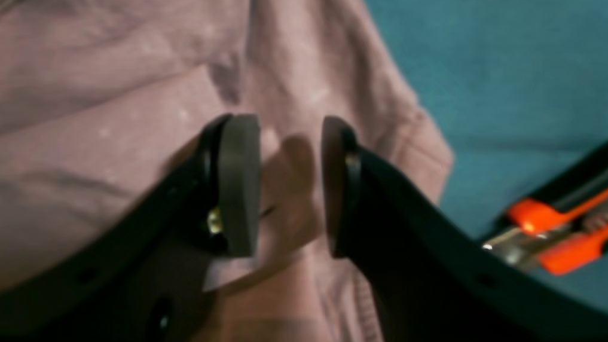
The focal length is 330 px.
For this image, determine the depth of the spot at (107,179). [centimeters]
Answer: Roughly 11.9cm from the viewpoint.
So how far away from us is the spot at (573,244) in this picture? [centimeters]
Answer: About 13.0cm from the camera.
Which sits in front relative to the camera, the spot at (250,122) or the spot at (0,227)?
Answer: The spot at (250,122) is closest.
